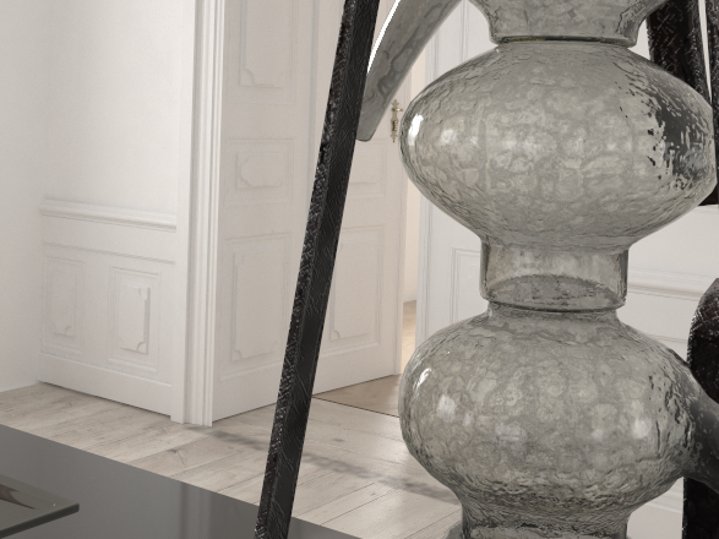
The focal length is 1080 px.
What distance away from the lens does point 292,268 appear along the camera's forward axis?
15.4 feet

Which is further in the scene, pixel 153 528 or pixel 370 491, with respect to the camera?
pixel 370 491

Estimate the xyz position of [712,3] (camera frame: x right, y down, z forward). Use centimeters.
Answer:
(9, -7, 28)

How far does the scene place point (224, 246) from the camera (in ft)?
14.3

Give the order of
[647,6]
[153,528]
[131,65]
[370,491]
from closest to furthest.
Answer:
[647,6] < [153,528] < [370,491] < [131,65]

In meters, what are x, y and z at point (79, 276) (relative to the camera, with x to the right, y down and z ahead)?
(-1.21, 0.02, 4.75)

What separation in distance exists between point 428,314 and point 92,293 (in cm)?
145

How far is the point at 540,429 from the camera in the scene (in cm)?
32

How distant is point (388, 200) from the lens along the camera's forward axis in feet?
16.6

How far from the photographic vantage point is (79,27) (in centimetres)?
463

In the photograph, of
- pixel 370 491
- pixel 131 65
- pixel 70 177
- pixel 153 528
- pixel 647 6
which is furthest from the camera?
pixel 70 177

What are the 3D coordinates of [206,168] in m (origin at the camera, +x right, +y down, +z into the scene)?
(-0.60, -0.39, 4.22)

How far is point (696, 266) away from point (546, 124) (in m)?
2.94

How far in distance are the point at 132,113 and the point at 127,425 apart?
1252mm

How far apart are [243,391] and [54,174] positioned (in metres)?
1.29

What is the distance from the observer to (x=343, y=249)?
4.86 meters

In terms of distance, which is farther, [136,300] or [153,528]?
[136,300]

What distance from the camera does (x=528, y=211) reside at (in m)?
0.32

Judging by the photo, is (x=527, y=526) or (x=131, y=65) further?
(x=131, y=65)

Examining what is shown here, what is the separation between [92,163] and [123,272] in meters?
0.49

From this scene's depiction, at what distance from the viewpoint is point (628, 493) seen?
329 millimetres

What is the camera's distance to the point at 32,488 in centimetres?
104

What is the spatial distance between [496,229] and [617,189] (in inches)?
1.7
